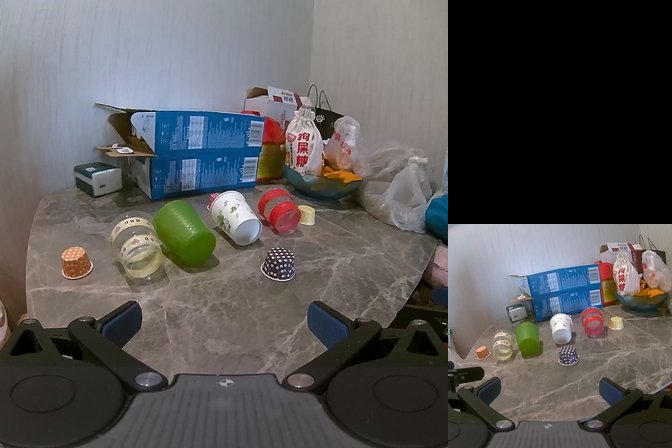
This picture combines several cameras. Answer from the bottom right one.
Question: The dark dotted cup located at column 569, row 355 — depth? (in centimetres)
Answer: It's about 33.0 centimetres away.

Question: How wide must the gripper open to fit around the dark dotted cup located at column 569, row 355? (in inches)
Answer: It measures about 1.7 inches.

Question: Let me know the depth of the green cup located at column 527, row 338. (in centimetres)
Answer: About 39.0 centimetres from the camera.

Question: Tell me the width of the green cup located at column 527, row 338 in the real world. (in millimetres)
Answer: I'd estimate 61 millimetres.

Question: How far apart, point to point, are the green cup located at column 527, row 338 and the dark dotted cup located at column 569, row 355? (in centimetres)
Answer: About 12.1 centimetres.

